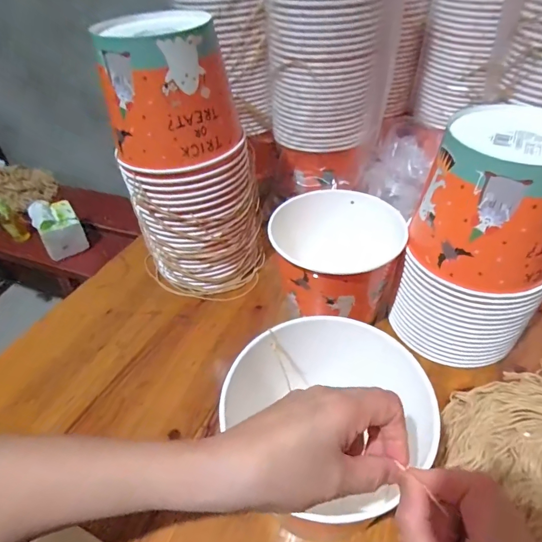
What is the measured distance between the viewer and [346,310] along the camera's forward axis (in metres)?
0.448

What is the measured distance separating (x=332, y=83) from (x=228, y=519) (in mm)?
557

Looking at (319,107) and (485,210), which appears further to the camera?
(319,107)

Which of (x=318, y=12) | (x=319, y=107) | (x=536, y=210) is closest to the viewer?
(x=536, y=210)

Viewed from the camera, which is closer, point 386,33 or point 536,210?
point 536,210

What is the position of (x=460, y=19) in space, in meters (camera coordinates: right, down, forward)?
(0.290, -0.384, 0.577)

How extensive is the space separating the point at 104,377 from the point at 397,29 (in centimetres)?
60.3

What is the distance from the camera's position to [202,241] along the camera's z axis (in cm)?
53.2

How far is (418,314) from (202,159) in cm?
32.3

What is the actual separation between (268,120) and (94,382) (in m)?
0.490

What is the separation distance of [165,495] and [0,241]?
1.176m

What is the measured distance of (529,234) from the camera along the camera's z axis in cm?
33.2

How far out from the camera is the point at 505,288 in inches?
14.45

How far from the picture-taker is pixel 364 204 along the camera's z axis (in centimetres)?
51.9

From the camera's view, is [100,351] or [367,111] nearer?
[100,351]

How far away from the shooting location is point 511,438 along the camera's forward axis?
0.344 m

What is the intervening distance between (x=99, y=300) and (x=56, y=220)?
46.9 cm

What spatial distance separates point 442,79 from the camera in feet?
2.030

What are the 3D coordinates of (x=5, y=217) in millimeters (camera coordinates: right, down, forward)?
(-746, -149, 1110)

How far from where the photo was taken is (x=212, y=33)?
1.404 feet

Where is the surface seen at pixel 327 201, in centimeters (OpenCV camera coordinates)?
(7.7, -9.4, 51.4)

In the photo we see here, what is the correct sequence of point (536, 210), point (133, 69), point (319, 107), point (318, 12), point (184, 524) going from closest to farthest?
point (536, 210)
point (184, 524)
point (133, 69)
point (318, 12)
point (319, 107)

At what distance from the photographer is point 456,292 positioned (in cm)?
40.4
